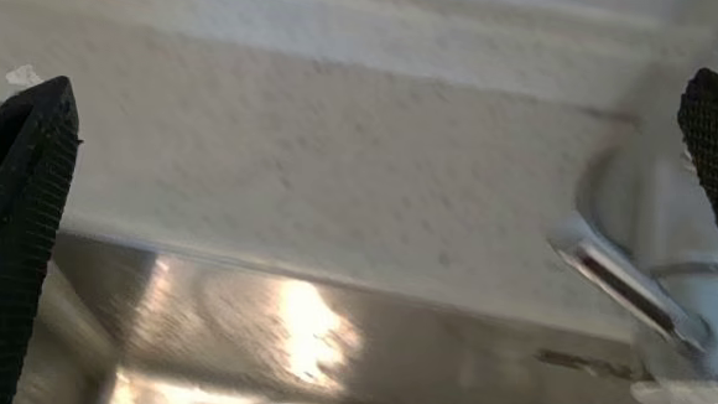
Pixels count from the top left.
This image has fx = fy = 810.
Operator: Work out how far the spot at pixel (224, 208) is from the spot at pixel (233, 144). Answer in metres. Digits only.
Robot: 0.031
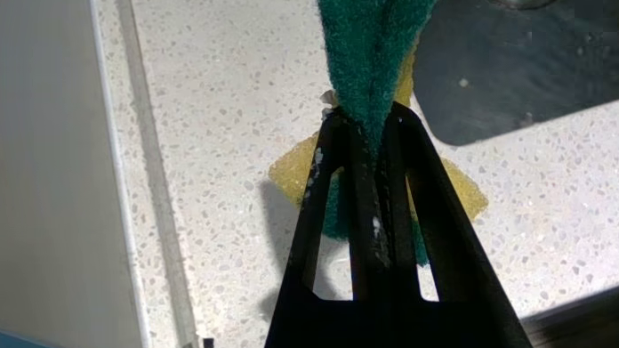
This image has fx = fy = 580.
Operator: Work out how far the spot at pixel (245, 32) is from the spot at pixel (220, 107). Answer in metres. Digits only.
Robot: 0.057
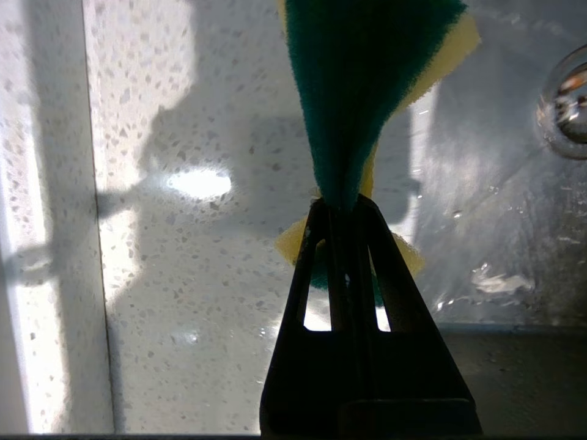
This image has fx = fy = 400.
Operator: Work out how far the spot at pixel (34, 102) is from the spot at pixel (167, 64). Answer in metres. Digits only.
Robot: 0.057
